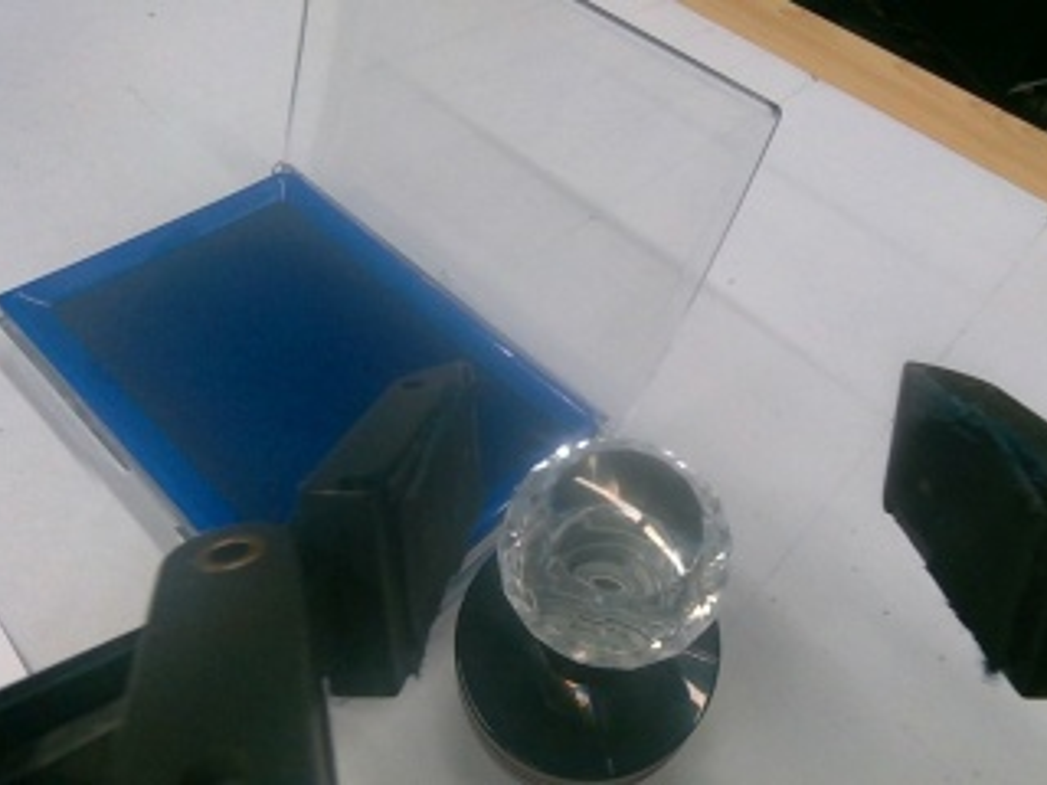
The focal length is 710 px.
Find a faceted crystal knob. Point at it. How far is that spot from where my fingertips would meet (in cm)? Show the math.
Where the fingertips would meet: at (683, 433), depth ≈ 11.2 cm
Faceted crystal knob: at (616, 531), depth ≈ 10.3 cm
Forward = object depth - fingertip depth = 10.3 - 11.2 = -0.9 cm
Right of the fingertips ≈ -1.0 cm
Down from the fingertips ≈ 1.4 cm
Total distance = √(forward² + right² + down²) = √((-0.9)² + (-1.0)² + 1.4²) = 1.9 cm
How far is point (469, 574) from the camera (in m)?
0.160
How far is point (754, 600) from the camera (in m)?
0.172
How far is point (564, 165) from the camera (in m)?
0.173
